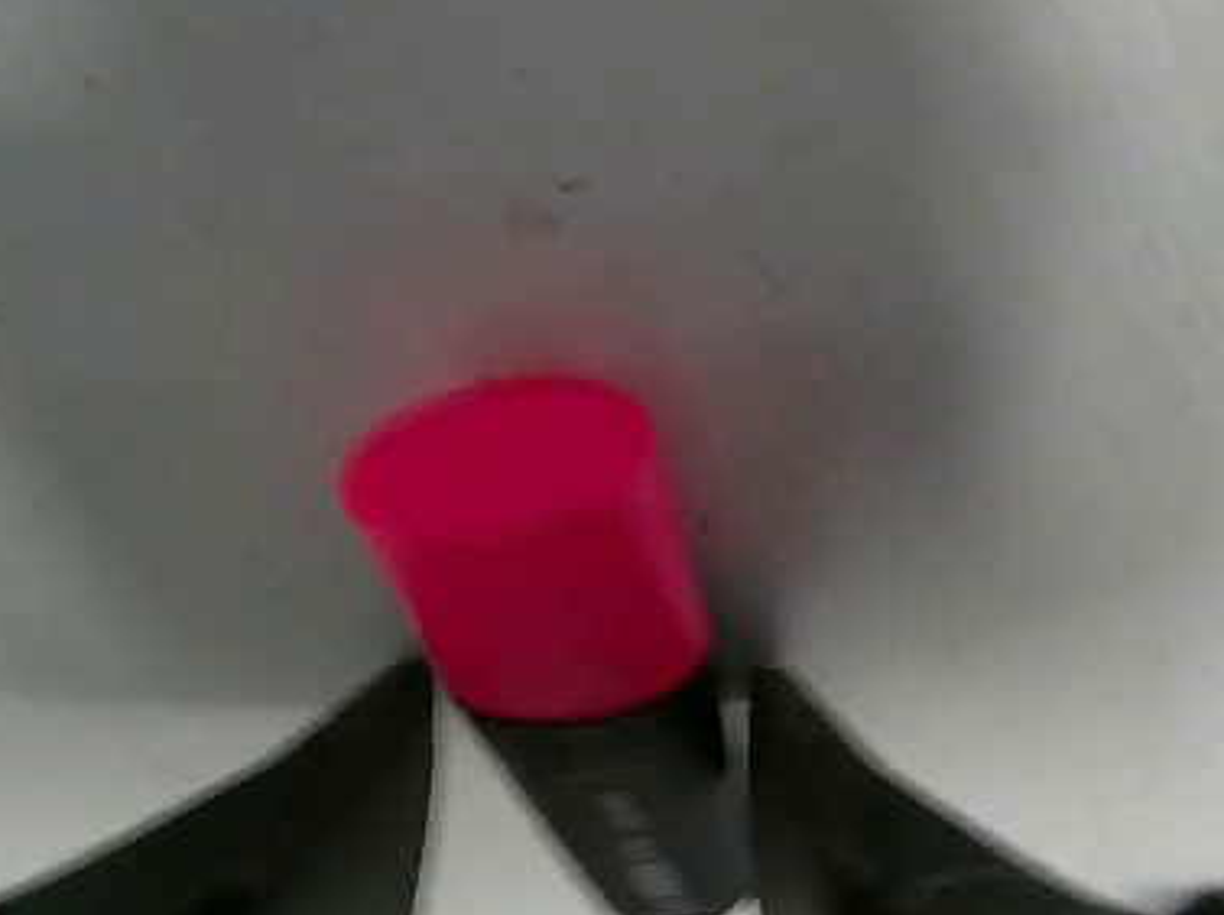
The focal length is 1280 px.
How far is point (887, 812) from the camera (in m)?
0.096
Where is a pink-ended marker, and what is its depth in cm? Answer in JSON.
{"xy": [514, 511], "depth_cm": 10.4}
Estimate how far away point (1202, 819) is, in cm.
19.1
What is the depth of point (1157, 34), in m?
0.085
